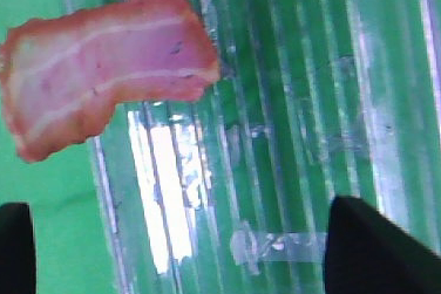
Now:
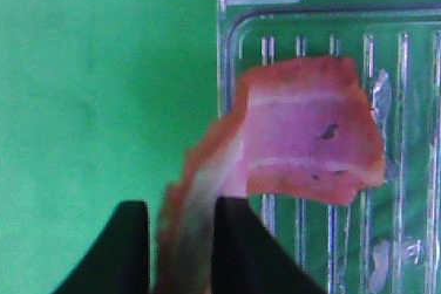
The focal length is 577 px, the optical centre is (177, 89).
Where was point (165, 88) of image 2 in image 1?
hidden
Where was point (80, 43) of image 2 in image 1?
out of view
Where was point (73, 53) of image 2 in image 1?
out of view
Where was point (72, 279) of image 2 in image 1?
on the gripper
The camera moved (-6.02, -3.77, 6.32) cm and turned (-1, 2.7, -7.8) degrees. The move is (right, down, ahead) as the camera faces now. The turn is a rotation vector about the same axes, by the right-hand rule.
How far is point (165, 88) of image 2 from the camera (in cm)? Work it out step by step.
In image 1: hidden, so can't triangulate
Depth ~ 19.6 cm
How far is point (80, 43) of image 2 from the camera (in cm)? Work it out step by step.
In image 1: out of view, so can't triangulate
Depth ~ 19.5 cm
